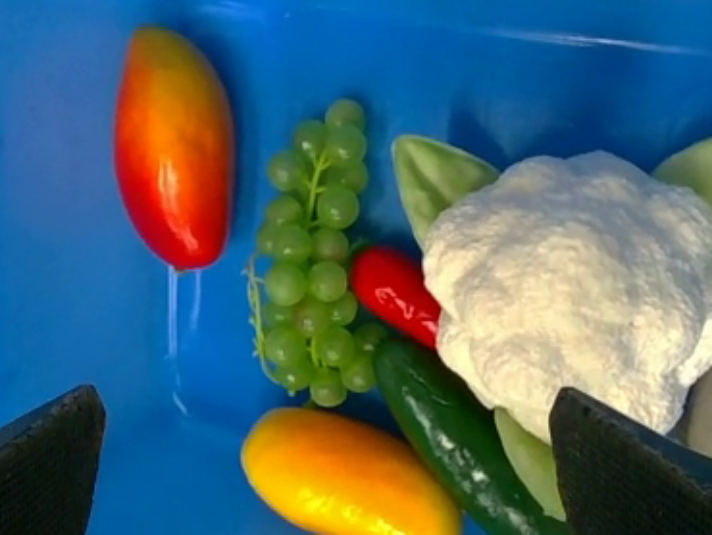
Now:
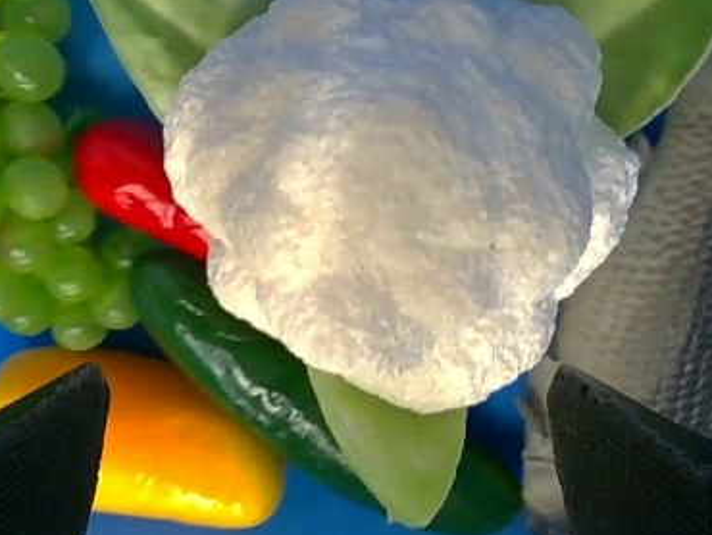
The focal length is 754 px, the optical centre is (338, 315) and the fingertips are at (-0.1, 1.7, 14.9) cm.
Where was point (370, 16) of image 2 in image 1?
[562, 183]
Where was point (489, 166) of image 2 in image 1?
[631, 270]
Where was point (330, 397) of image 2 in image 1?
[511, 438]
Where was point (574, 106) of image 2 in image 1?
[693, 246]
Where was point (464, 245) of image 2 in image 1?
[612, 320]
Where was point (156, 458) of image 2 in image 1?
[365, 494]
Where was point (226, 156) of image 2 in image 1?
[464, 256]
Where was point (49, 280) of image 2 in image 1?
[317, 350]
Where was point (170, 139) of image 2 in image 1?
[429, 246]
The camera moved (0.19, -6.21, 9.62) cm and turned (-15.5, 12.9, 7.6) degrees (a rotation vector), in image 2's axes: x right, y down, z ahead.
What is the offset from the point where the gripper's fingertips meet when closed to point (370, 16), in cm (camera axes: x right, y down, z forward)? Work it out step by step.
Same point in image 1: (562, 183)
Lens distortion: small
With the camera's turn undone = (562, 183) rotated by (15.5, -12.9, -7.6) degrees = (363, -53)
Parallax in y = -53 − 16 = -69 px
Pixels from centre = -53 − 315 = -368 px
Depth = (focal length × move down − pixels from centre × move ahead) ÷ parallax = (754 × (-6.21) − (-368) × 9.62) ÷ (-69) = (-4682.34 − (-3540.16)) ÷ (-69) = -1142.18 ÷ (-69) = 16.6 cm
Right of the camera = (x − centre x) × depth ÷ focal length = (370 − 338) × 16.6 ÷ 754 = 0.7 cm
Down from the camera = (y − centre y) × depth ÷ focal length = (16 − 315) × 16.6 ÷ 754 = -6.6 cm
Offset = (right, down, depth) − fingertips = (0.7, -6.6, 16.6) − (-0.1, 1.7, 14.9) = (0.8, -8.3, 1.7) cm
Is that point where the fingertips would close? no
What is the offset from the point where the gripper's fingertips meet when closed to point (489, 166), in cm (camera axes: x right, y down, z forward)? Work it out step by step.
Same point in image 1: (631, 270)
Lens distortion: small
With the camera's turn undone = (631, 270) rotated by (15.5, -12.9, -7.6) degrees = (437, 37)
Parallax in y = 37 − 166 = -129 px
Pixels from centre = 37 − 315 = -278 px
Depth = (focal length × move down − pixels from centre × move ahead) ÷ parallax = (754 × (-6.21) − (-278) × 9.62) ÷ (-129) = (-4682.34 − (-2674.36)) ÷ (-129) = -2007.98 ÷ (-129) = 15.6 cm
Right of the camera = (x − centre x) × depth ÷ focal length = (489 − 338) × 15.6 ÷ 754 = 3.1 cm
Down from the camera = (y − centre y) × depth ÷ focal length = (166 − 315) × 15.6 ÷ 754 = -3.1 cm
Offset = (right, down, depth) − fingertips = (3.1, -3.1, 15.6) − (-0.1, 1.7, 14.9) = (3.2, -4.8, 0.7) cm
Is that point where the fingertips would close? no
